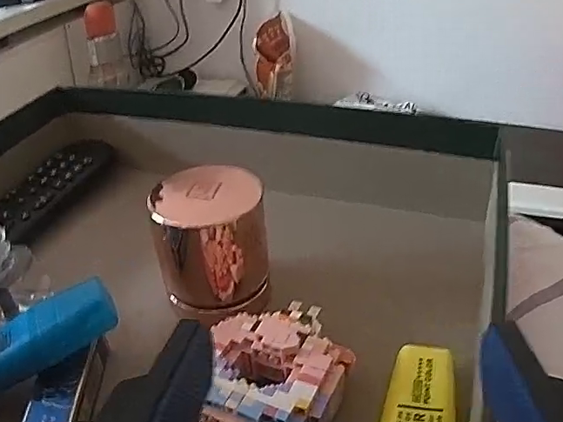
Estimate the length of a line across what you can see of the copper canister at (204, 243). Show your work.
True size: about 4.5 cm
Edge pixels: (154, 249), (267, 237)
Size in the image = sqrt((267 - 154)^2 + (249 - 237)^2) = 114 px
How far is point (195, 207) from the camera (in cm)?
19.7
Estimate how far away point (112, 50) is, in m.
1.034
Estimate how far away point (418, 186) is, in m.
0.280
